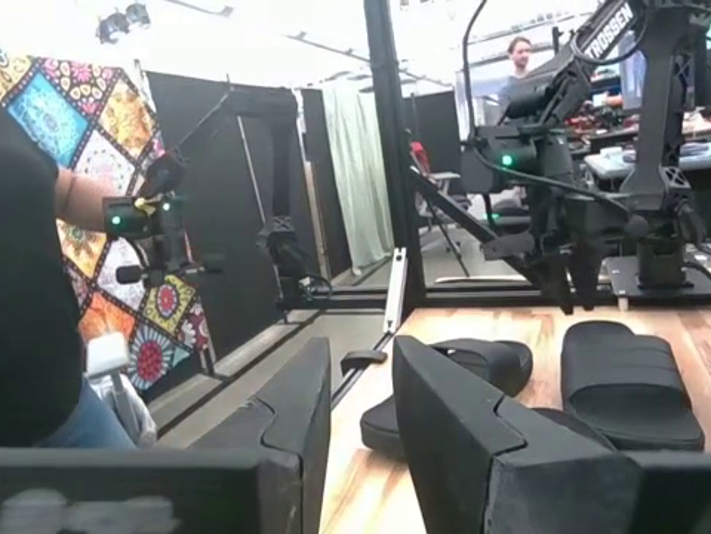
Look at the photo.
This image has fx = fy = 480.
Tell me the distance between the camera and point 427,448.
=> 8.3 cm
Tell me the distance between the camera and point 73,76.
=> 211.5 cm
Tell me the distance between the camera and point 418,249.
=> 83.3 cm
Tell me the distance between the camera and point 482,301.
=> 81.0 cm
Tell me the distance between the camera and point 88,88.
=> 219.2 cm
Tell me the distance between the camera and point 98,291.
=> 223.0 cm
How far away from the viewer does point 409,252 sit?
=> 82.1 cm
If you stretched a string from point 88,88 straight to point 98,291, how long would it be?
=> 97.6 cm
